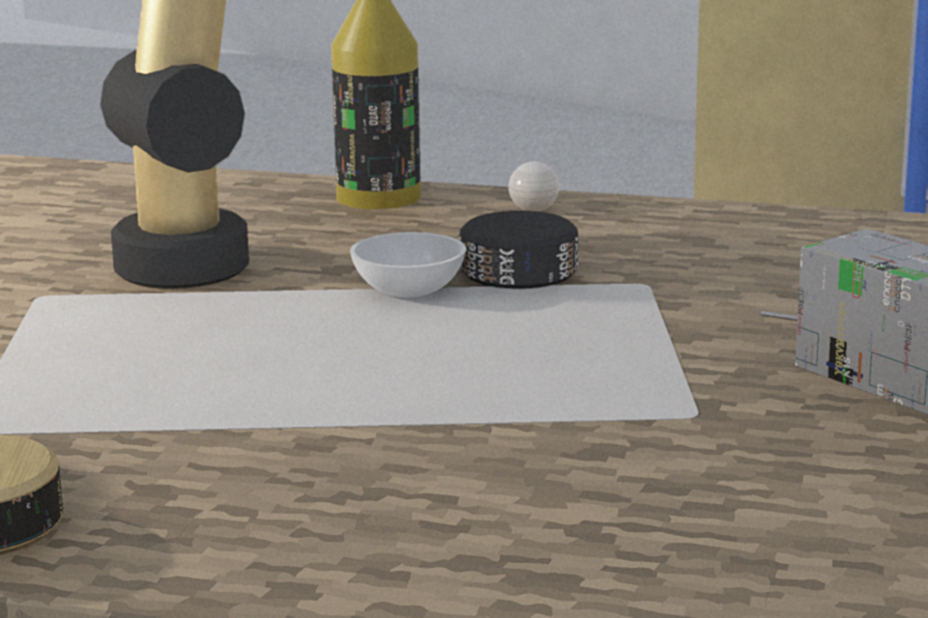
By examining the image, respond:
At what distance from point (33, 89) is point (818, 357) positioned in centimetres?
473.4

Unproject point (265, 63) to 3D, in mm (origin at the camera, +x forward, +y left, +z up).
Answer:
(5918, 622, 770)

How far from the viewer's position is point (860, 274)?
1.122 m

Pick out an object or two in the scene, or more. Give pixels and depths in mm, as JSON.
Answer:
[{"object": "ball", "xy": [534, 186], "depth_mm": 1485}]

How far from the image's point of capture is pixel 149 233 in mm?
1347

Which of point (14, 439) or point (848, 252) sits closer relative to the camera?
point (14, 439)

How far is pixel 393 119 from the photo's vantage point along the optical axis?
1.500m

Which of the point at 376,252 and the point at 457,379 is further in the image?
the point at 376,252

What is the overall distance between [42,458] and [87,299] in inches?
13.98

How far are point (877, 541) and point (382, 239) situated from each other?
507mm

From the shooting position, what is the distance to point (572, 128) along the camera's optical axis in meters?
5.071

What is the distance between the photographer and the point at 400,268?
1282 millimetres

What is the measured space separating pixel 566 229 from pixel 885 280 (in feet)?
0.966

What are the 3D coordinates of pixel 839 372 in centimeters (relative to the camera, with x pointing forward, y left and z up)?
(115.3, -22.9, -3.9)

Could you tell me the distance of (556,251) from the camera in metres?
1.322

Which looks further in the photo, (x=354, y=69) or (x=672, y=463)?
(x=354, y=69)

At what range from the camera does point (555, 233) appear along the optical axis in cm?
133.3

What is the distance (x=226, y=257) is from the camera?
134.6cm
